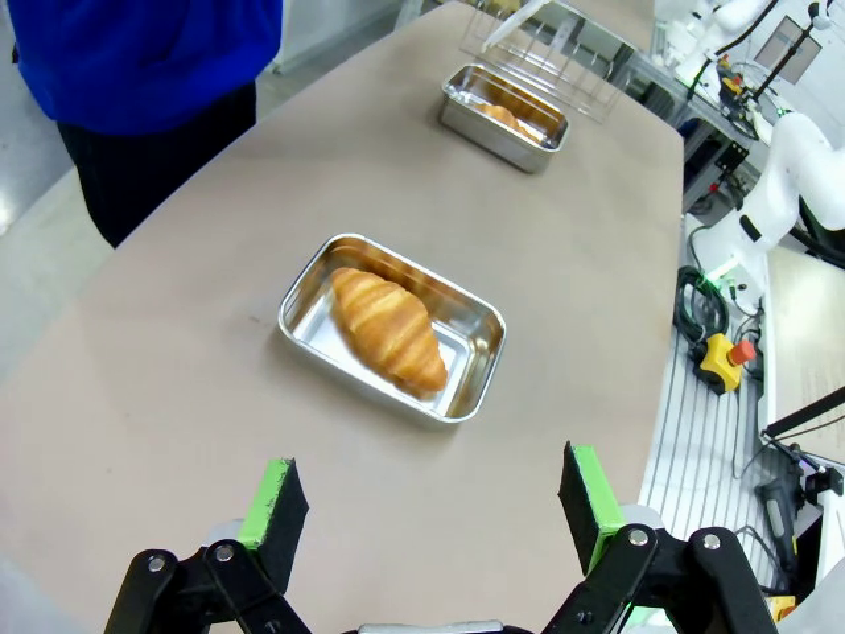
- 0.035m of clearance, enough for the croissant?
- No.
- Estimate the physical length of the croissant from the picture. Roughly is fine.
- 0.12m.
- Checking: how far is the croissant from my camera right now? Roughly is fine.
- 0.42m.
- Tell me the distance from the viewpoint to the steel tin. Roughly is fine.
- 0.43m.
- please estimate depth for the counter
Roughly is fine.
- 0.37m.
